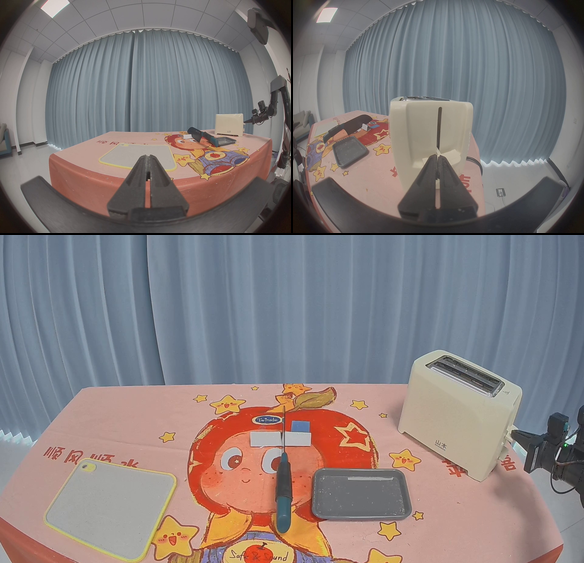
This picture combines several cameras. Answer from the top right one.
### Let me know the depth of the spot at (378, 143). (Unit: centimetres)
23.1 centimetres from the camera.

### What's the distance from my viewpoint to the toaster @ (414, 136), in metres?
The toaster @ (414, 136) sits about 0.081 metres away.

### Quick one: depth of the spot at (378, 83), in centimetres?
109.0 centimetres, roughly.

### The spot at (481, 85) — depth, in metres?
Somewhere near 0.771 metres.

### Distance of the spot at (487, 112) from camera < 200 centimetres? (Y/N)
Y

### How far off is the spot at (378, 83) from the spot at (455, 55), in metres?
I get 1.290 metres.

